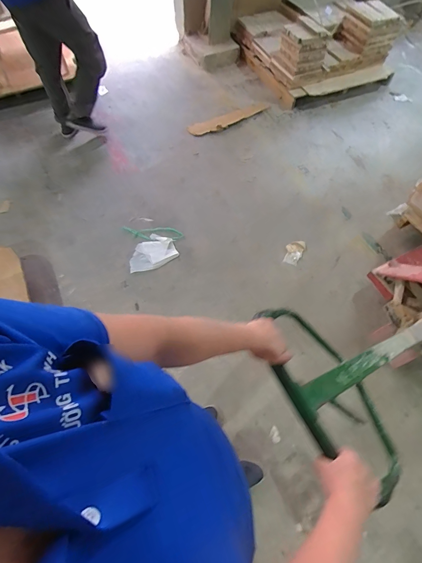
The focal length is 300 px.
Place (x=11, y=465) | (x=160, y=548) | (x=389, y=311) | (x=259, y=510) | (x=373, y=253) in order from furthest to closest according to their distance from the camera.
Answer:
(x=373, y=253), (x=389, y=311), (x=259, y=510), (x=160, y=548), (x=11, y=465)

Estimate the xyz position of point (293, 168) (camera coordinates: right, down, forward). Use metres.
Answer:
(0.550, -0.756, 2.029)

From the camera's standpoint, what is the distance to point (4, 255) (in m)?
1.358

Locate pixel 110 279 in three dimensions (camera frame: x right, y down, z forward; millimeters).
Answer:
(-502, -11, 1520)

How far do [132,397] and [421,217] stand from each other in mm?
1922

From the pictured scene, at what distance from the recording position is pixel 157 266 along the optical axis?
1613mm

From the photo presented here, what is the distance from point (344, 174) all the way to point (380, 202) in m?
0.300

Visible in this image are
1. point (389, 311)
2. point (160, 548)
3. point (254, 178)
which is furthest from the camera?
point (254, 178)

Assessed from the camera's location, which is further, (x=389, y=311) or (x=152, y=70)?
(x=152, y=70)

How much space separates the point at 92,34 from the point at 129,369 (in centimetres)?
190.9

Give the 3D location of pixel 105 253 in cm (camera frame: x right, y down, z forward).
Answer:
(-56.2, -15.0, 161.8)

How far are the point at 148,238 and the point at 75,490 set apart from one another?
5.123 feet

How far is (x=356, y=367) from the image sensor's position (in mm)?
720

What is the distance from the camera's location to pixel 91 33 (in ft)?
5.005

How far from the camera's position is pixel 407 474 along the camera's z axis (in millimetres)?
1179

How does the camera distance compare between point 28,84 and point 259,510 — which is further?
point 28,84

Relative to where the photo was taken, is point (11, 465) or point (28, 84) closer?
point (11, 465)

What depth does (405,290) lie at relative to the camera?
1369 millimetres

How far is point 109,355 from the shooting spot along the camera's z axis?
0.837 ft

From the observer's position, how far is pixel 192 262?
5.385 ft

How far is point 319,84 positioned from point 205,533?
2870mm

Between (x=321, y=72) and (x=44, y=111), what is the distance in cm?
199.3

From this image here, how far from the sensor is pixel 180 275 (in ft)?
5.284
